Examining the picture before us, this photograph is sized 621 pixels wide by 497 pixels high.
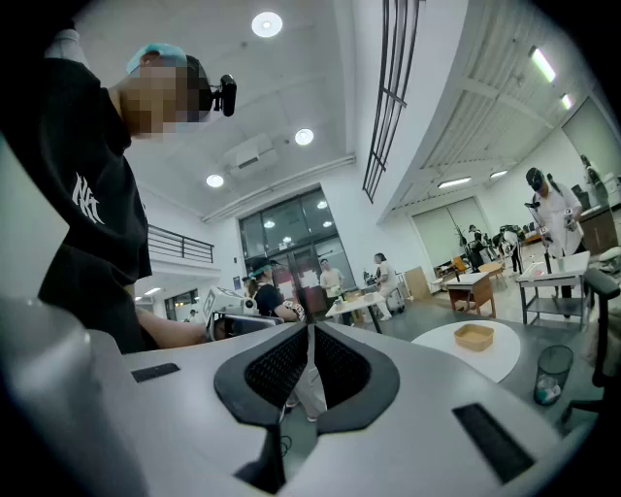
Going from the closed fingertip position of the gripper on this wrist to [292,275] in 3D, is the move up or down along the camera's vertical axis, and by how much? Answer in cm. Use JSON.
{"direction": "down", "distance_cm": 69.7}

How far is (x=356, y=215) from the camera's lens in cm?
451.4

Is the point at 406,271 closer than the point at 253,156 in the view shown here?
No

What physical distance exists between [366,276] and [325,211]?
8.405 feet

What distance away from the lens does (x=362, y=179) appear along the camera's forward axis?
453.9 centimetres

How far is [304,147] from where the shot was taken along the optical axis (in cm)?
425.0

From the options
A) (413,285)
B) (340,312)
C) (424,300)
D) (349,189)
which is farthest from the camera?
(349,189)

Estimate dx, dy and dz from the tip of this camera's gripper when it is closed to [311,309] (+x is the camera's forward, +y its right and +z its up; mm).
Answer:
(4338, 20, -1729)

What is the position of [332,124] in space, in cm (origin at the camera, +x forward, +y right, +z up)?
(369.6, 64.5, 396.8)

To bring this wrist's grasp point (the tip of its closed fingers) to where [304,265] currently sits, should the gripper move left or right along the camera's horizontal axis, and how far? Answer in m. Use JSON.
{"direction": "left", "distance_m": 0.233}

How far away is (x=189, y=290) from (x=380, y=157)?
817.9 cm

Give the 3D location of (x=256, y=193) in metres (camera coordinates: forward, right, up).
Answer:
(4.878, -1.965, 2.108)

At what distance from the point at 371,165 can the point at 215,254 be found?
6.131m

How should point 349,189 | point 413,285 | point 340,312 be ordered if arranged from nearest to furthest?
1. point 340,312
2. point 413,285
3. point 349,189

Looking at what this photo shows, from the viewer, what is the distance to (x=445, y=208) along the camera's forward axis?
4.009 meters

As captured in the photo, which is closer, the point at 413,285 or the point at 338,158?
the point at 413,285

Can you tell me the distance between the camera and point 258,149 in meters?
3.746

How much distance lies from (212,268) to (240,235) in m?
1.621

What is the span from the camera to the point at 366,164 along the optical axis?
381.1 cm

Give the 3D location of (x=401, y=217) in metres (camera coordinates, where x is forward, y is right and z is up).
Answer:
(4.248, 2.889, 1.115)

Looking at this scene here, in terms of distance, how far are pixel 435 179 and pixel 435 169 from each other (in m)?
0.732

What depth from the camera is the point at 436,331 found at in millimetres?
591

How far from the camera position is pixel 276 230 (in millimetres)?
5183

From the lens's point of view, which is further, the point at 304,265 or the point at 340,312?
the point at 304,265

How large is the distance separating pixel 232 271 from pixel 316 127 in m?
5.597

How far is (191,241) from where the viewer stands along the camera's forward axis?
4297 mm

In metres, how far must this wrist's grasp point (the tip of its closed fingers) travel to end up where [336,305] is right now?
2.023
